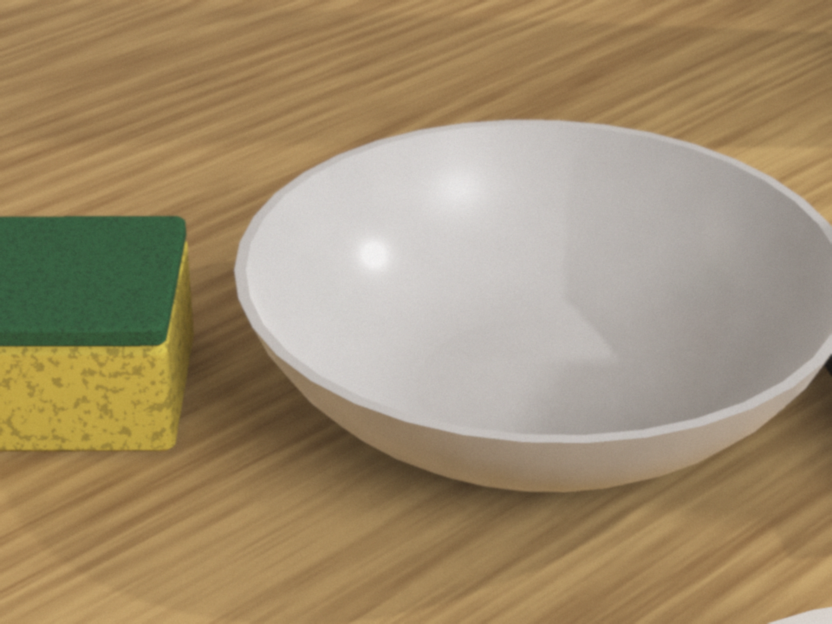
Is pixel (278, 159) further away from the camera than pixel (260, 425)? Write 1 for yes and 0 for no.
1

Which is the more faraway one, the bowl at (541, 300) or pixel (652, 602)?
The bowl at (541, 300)

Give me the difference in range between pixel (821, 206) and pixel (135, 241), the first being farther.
3.8 inches

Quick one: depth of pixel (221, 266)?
22.9 inches

